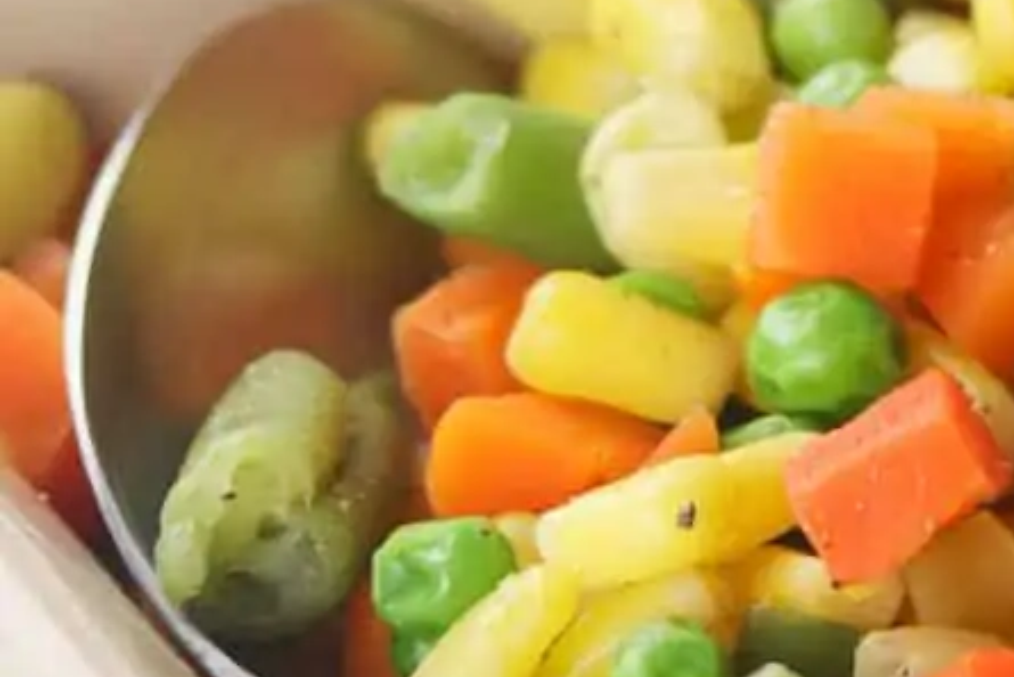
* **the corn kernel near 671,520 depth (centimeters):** 48.5
